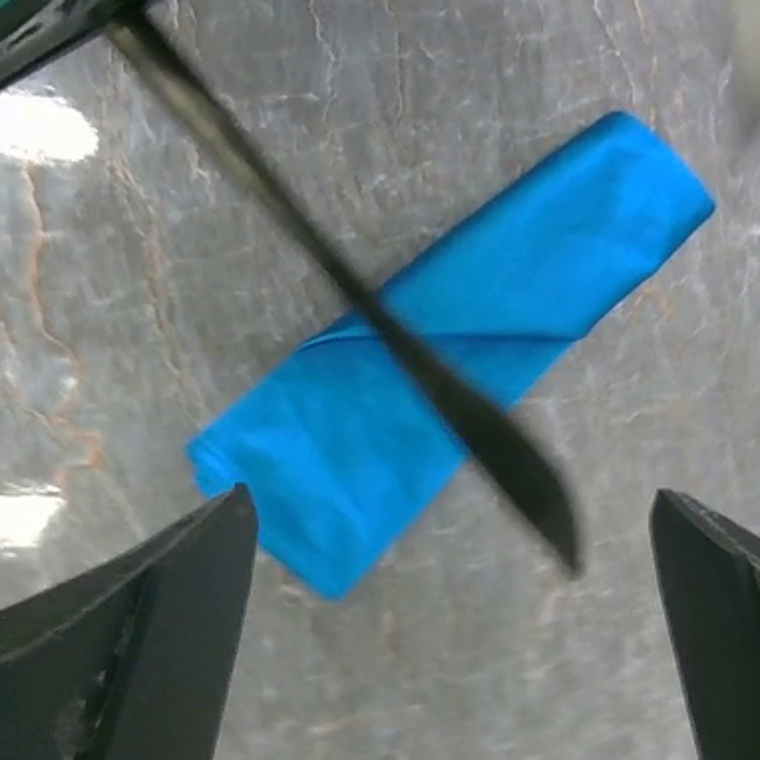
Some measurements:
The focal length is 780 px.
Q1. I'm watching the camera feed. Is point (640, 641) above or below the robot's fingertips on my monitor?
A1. Below.

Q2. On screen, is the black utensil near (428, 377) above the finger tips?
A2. Yes.

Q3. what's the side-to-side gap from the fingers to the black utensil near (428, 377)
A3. Left 0.5 cm.

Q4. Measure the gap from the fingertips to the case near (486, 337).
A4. 20.9 cm.

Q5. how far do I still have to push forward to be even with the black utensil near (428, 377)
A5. 3.0 cm.

